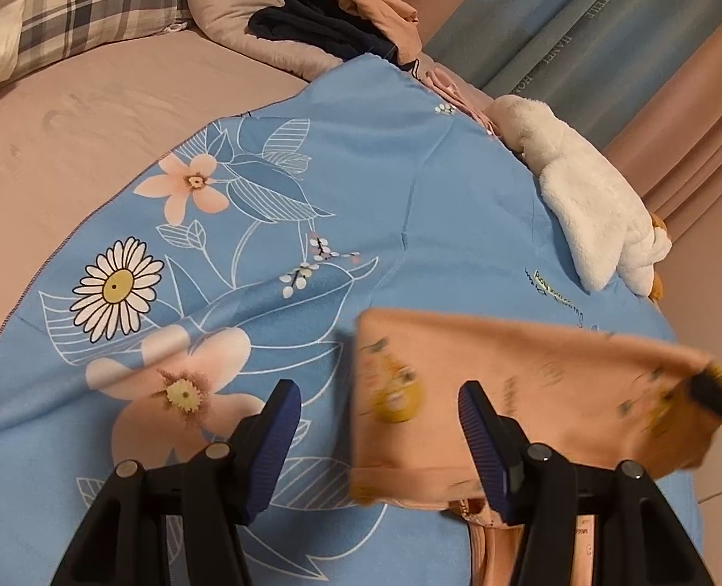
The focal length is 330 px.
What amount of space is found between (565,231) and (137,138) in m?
0.639

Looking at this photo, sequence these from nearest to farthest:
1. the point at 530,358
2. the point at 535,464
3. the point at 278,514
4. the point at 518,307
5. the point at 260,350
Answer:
the point at 535,464 → the point at 278,514 → the point at 530,358 → the point at 260,350 → the point at 518,307

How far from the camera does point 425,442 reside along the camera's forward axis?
0.484 feet

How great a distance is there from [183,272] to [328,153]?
0.235m

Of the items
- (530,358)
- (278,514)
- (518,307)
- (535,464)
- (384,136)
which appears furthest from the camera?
(384,136)

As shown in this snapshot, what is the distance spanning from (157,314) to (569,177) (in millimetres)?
643

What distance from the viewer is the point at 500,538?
0.174 meters

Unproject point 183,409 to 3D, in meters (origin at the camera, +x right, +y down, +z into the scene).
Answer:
(-0.094, 0.060, 0.148)

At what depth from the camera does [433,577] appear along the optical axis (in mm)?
144

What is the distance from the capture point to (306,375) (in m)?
0.198

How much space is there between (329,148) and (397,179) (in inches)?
3.75

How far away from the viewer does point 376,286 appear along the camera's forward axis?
0.869ft

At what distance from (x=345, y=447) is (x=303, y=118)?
35.4cm

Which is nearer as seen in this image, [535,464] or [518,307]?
[535,464]

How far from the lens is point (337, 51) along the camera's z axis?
0.461 meters

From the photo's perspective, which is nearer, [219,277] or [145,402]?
[145,402]

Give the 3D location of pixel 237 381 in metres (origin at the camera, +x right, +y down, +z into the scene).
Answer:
(-0.070, 0.049, 0.173)

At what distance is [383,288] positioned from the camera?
26.9 centimetres

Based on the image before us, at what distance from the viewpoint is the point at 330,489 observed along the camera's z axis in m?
0.160

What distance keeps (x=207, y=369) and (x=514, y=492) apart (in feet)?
0.529

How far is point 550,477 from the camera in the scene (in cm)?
6.0

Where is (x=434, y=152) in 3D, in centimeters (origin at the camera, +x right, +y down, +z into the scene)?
(10.9, -21.4, 46.2)

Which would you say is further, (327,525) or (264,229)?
(264,229)
